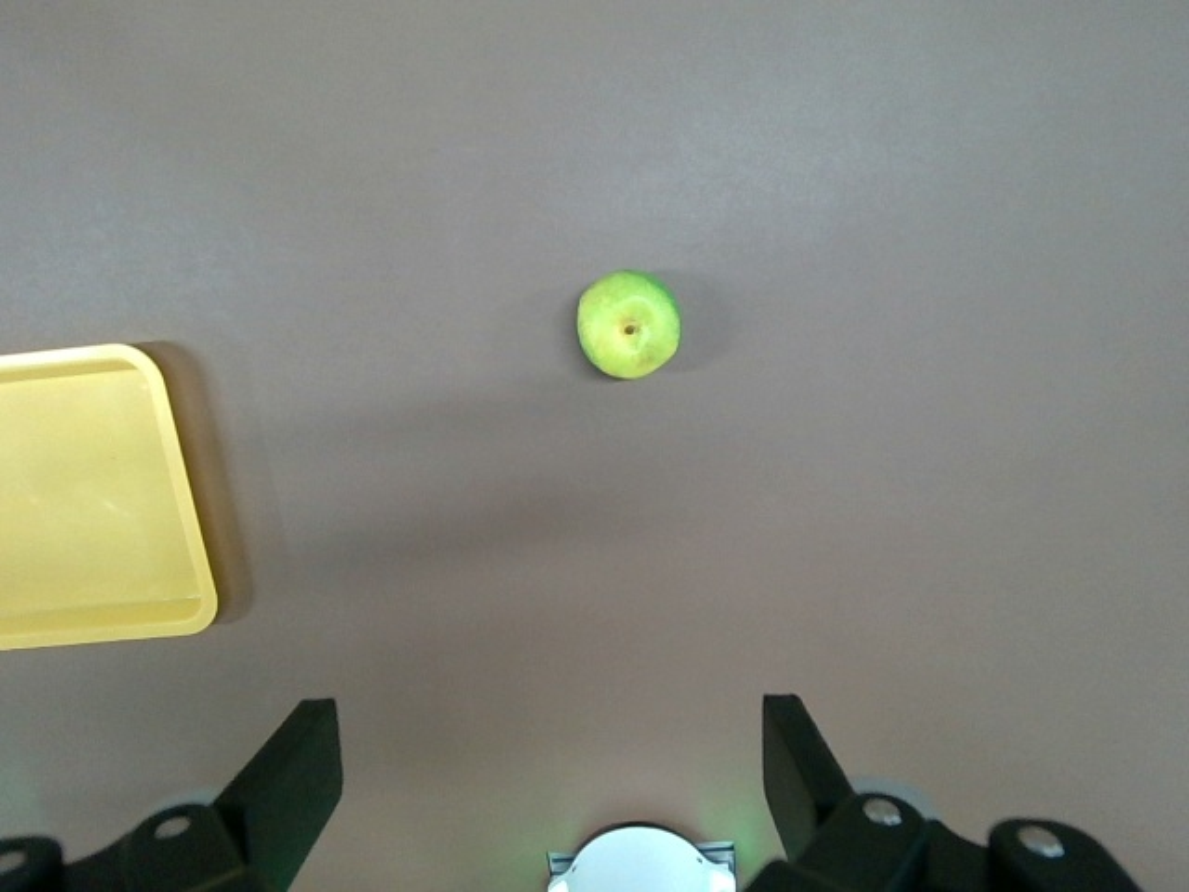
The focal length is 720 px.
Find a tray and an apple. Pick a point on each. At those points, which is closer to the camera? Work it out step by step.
Tray: pixel (104, 562), depth ≈ 65.8 cm
Apple: pixel (628, 316), depth ≈ 52.3 cm
Depths: 52.3 < 65.8
Closer to the camera: apple
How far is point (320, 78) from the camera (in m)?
0.554
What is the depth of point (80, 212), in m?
0.588
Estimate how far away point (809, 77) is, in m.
0.535
